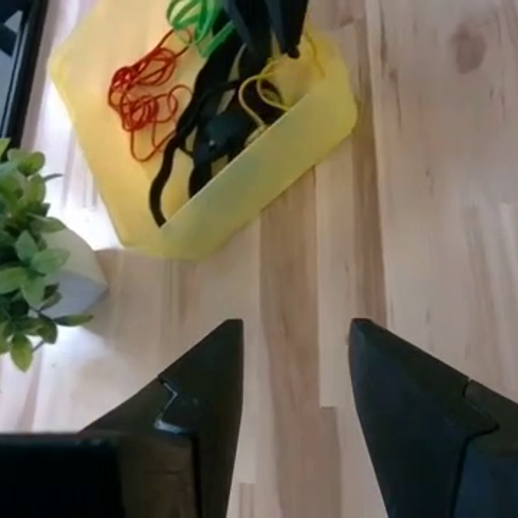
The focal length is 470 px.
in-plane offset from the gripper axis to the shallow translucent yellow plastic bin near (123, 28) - 142 mm left; 115 mm up
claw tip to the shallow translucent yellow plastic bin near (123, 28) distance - 428 mm
